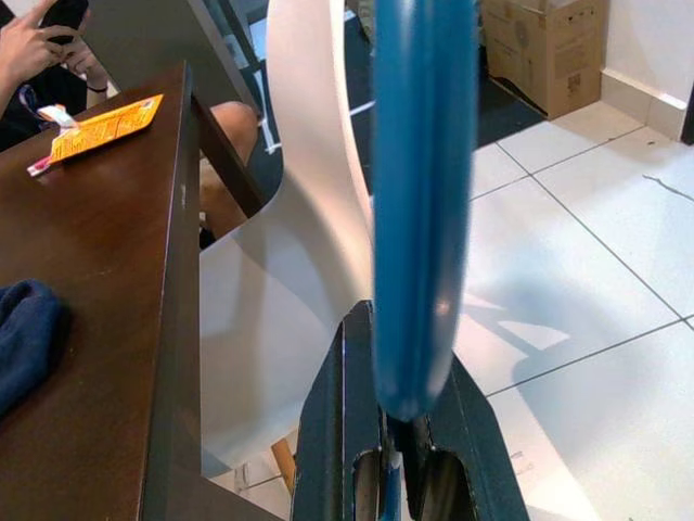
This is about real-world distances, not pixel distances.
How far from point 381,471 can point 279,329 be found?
54.9 cm

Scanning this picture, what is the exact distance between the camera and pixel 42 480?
0.701 ft

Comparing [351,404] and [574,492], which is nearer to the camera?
[351,404]

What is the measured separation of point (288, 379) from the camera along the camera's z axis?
0.55 meters

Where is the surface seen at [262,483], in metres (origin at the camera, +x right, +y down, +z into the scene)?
(-0.172, 0.479, 0.910)

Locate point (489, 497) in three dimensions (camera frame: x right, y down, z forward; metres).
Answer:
(0.020, 0.034, 0.061)

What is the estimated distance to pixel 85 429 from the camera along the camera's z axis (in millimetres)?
228

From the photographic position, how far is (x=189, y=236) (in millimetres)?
379

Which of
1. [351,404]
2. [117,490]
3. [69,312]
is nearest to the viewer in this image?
[351,404]

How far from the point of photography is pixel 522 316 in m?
0.95

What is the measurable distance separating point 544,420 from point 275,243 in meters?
0.58

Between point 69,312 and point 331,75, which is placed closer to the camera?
point 69,312

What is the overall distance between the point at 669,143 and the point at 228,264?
1154mm

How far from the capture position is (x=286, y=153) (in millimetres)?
694

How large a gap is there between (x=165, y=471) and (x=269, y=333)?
392 mm

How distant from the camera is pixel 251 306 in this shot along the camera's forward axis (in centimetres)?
64.6

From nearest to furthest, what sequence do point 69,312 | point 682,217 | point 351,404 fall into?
1. point 351,404
2. point 69,312
3. point 682,217

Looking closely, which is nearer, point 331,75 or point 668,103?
point 331,75

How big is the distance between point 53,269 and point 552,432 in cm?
80.0

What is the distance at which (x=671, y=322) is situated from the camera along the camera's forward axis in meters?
0.84

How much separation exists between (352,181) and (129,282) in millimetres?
227

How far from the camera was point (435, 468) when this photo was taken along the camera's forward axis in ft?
0.22

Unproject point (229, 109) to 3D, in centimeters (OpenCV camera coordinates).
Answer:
(-24.6, -30.4, 93.2)
